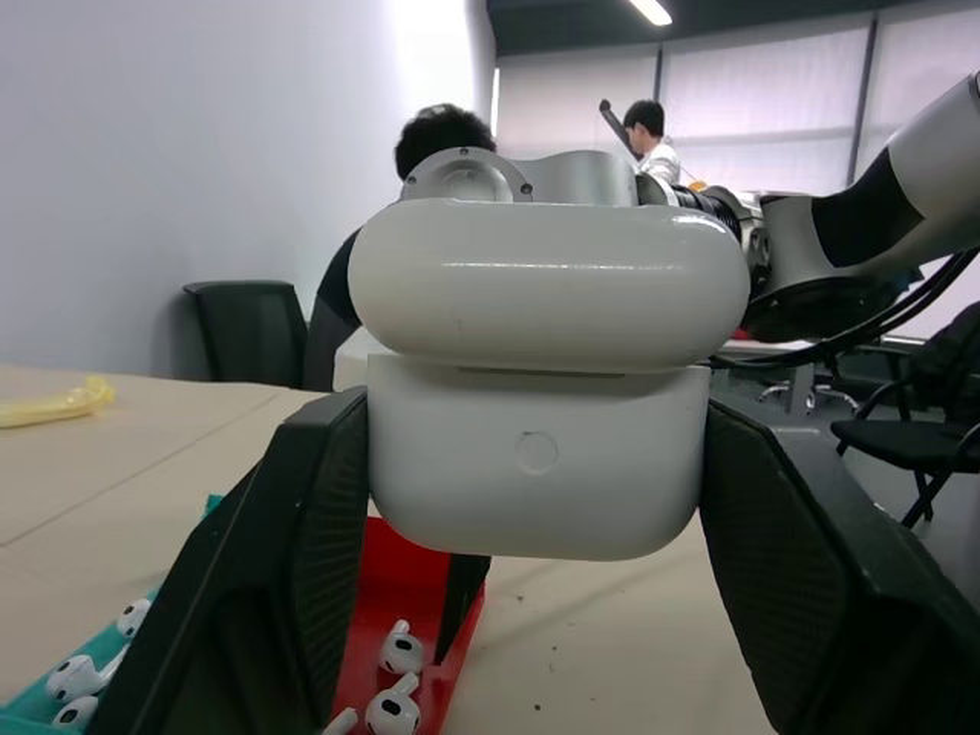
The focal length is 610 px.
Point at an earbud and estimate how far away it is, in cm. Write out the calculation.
Location: (400, 659)
Opposite edges: (382, 647), (421, 647)
Apparent span = 421 - 382 = 39 px
Physical span ≈ 1.6 cm
Depth = focal length · physical span / apparent span = 610 · 1.6 / 39 = 25.0 cm
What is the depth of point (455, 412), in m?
0.087
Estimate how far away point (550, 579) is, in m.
0.305
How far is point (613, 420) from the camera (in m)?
0.085
